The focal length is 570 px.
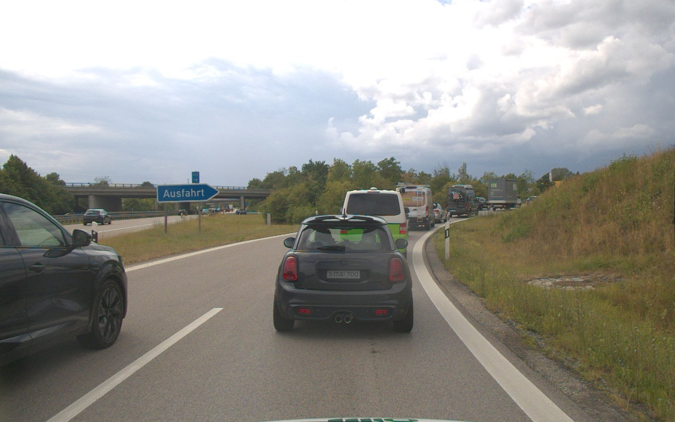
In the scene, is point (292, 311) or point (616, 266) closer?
point (292, 311)

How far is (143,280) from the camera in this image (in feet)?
38.6

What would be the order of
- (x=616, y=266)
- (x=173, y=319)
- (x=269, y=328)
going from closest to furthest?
(x=269, y=328)
(x=173, y=319)
(x=616, y=266)

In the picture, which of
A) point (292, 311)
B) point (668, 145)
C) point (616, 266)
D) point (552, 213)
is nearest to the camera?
point (292, 311)

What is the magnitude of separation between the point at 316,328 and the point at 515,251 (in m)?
15.8

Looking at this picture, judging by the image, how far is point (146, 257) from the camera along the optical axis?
1595cm

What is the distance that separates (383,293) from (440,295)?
12.0ft

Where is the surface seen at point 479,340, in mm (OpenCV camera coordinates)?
(1604, 1489, 6694)

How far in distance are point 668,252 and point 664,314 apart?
3712 mm

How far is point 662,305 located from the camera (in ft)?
29.2

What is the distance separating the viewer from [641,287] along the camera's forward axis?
10003 millimetres

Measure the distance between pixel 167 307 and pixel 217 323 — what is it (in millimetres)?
1475

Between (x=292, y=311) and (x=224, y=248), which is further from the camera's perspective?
(x=224, y=248)

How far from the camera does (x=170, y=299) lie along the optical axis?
9.40 m

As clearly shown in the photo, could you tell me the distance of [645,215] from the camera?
46.6 feet

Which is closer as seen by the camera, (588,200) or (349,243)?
(349,243)

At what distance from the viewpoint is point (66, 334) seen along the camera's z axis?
5.43m

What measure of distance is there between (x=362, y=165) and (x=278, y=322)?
71526 mm

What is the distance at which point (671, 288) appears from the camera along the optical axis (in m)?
9.60

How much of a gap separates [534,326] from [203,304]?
16.3 feet

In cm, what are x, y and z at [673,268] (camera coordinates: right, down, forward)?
(633, 110, 1088)

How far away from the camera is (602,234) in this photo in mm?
15359

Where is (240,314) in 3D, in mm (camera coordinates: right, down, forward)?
(-1478, 1469, 8191)
